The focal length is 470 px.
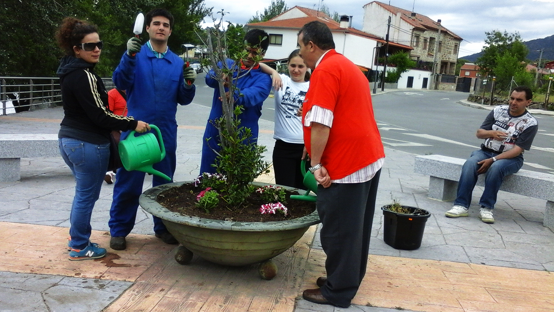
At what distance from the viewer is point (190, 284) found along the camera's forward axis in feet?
10.6

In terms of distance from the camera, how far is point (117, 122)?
3285 mm

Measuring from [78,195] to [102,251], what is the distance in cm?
47

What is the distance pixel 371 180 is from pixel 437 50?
64.8 m

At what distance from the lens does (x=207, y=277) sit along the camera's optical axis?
3361 mm

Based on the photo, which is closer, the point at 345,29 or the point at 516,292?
the point at 516,292

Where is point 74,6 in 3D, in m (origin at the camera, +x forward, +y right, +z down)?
(14.97, -6.39, -4.72)

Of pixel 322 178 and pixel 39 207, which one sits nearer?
pixel 322 178

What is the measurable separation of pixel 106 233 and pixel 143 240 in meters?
0.38

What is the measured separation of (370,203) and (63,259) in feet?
7.46

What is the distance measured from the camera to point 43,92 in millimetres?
16219

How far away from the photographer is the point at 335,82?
2.73 metres

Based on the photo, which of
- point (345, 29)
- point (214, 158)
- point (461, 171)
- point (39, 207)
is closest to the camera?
point (214, 158)

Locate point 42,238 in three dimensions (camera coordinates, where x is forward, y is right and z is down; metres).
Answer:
(3.89, -1.92, 0.68)

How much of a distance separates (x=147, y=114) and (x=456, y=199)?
3.65 meters

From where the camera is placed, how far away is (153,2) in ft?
63.1

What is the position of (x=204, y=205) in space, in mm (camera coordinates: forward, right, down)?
(3244, -494, 340)

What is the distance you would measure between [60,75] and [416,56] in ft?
205

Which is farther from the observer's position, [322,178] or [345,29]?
[345,29]

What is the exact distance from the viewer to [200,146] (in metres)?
9.24

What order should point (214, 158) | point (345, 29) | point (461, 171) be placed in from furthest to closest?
point (345, 29)
point (461, 171)
point (214, 158)

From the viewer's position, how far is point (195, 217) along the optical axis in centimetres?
309

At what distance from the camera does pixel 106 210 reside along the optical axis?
4.89 metres
